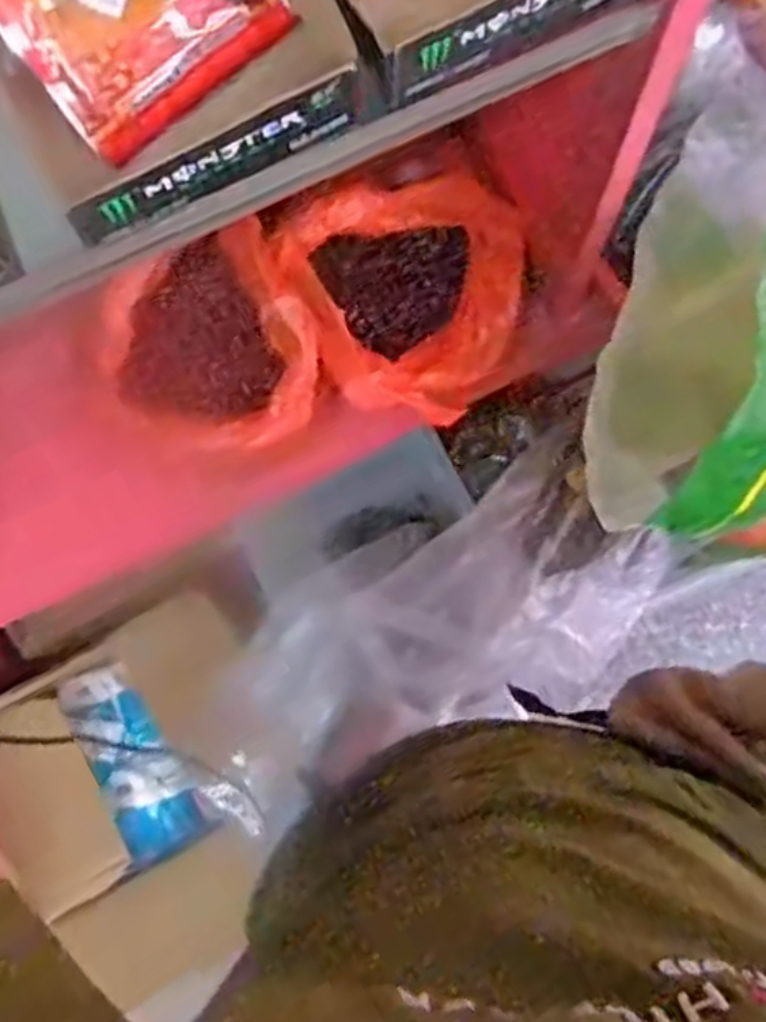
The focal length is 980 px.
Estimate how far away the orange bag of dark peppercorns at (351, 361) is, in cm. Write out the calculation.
Opposite edges: (272, 253), (527, 253)
Actual size ~ 24.3 cm
Size in pixels = 527 - 272 = 255 px
Distance from the camera = focal length * actual size / size in pixels = 980 * 24.3 / 255 = 93.4 cm
